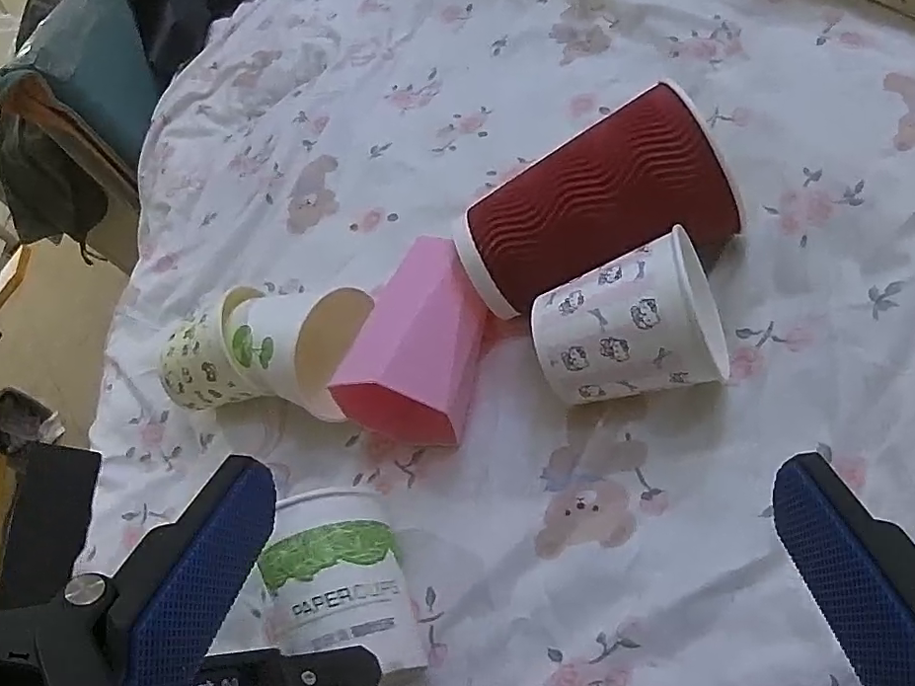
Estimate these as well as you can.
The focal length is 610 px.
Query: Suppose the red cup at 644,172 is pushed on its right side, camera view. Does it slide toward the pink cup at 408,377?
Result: yes
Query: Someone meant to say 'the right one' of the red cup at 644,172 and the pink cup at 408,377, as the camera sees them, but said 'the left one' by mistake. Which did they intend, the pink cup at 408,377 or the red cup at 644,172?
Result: the red cup
